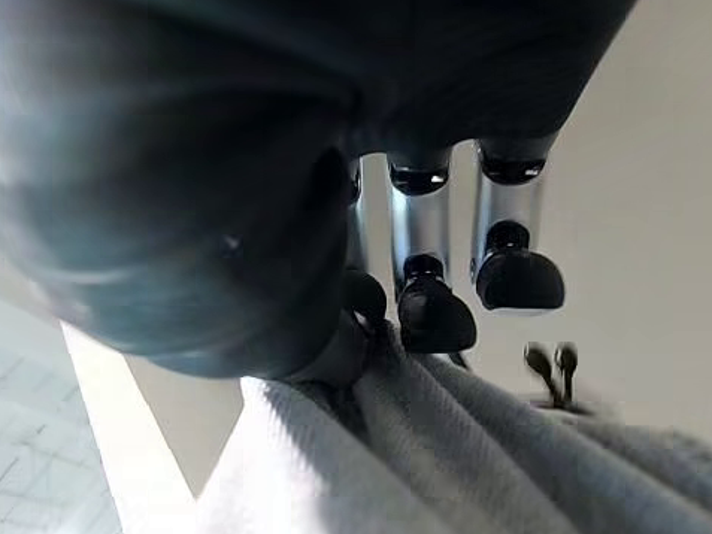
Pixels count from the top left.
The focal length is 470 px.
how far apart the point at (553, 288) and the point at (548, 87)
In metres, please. 0.062
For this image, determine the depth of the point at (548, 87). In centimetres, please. 7.9
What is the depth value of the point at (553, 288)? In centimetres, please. 12.5
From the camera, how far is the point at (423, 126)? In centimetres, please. 8.3
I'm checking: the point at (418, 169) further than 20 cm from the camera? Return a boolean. False
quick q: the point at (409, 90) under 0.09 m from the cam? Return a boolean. True
